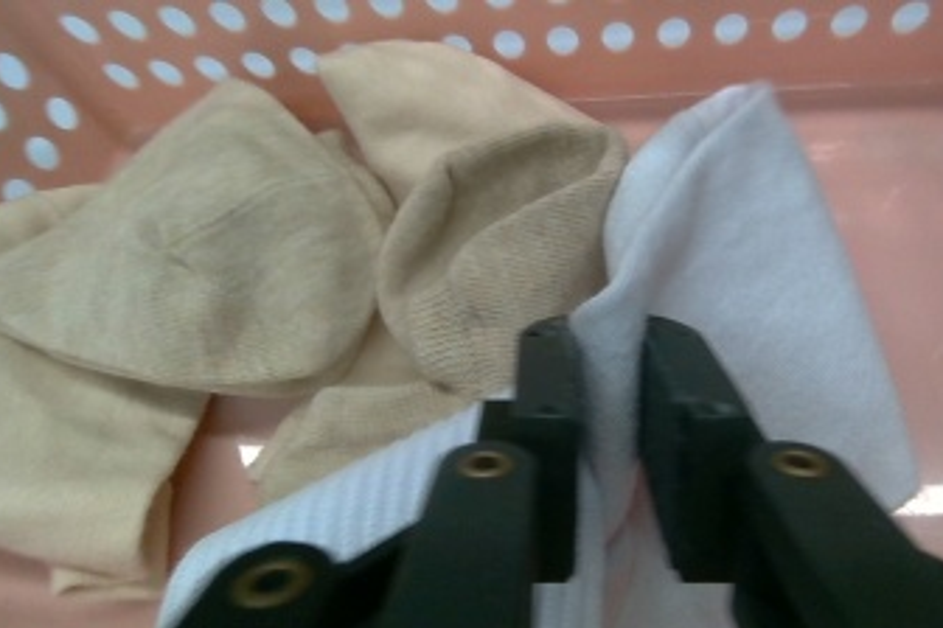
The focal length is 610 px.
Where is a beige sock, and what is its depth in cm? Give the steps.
Position in the image: (192, 287)
Edges: (90, 369), (359, 171)
Span in pixels = √((359 − 90)² + (369 − 171)²) = 334 px
Physical span ≈ 7.5 cm
Distance from the camera = focal length × physical span ÷ span in pixels = 610 × 7.5 ÷ 334 = 13.7 cm
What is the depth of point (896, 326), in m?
0.144
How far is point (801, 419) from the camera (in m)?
0.114
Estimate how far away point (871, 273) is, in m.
0.150
